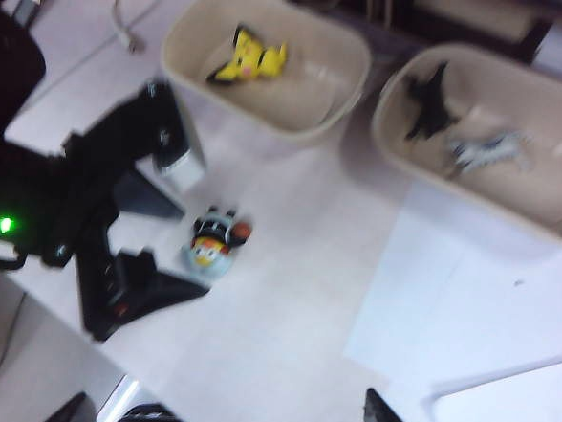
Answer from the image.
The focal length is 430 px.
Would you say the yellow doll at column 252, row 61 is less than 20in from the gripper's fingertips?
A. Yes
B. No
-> A
